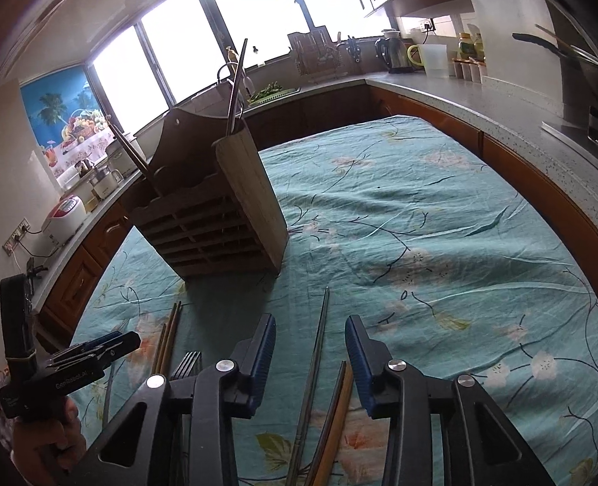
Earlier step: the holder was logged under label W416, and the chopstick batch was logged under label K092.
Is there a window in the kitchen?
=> Yes, there is.
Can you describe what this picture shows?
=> Gripper jaws are over a cloth-covered table with chopsticks and a brown slatted holder on it, in a kitchen with counters along the walls.
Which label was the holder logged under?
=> W416
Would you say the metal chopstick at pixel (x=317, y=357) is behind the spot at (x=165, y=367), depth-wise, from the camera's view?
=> No.
